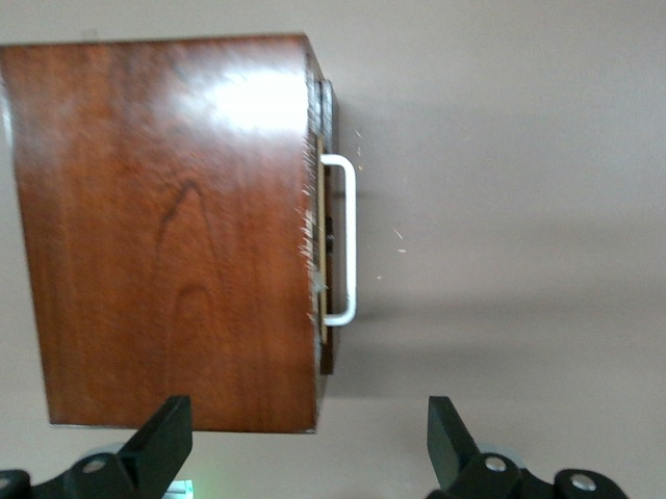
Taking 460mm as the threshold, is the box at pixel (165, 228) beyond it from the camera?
no
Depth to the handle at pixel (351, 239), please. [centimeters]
38.9cm
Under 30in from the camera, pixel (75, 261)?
yes
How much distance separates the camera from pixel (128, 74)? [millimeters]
326mm
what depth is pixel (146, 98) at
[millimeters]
328mm
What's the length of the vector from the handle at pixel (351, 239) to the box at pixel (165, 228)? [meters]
0.167m
